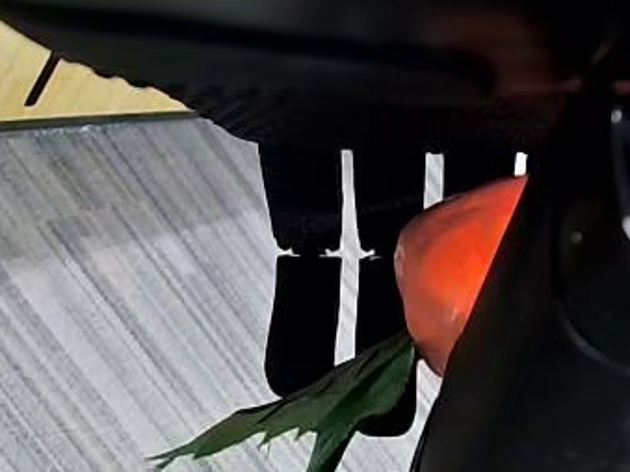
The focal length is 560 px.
**Question:** Looking at this photo, what's the depth of pixel [511, 393], in mm? Digits only.
**Answer:** 63

**Question:** distance camera pixel [43, 459]
I need it in mm. Digits only.
**Answer:** 743

**Question:** Roughly how far is pixel [528, 288] from pixel [43, 459] in the actual scene, in mm? Digits only.
**Answer:** 807

**Question:** Which is farther away in this picture, pixel [175, 181] or pixel [528, 288]?
**Answer:** pixel [175, 181]

**Question:** Please report the distance between the lens and pixel [151, 301]. I need it in mm. Digits only.
**Answer:** 950

**Question:** Straight-line distance, pixel [511, 393] to pixel [175, 181], in mm? Digits only.
**Answer:** 1102

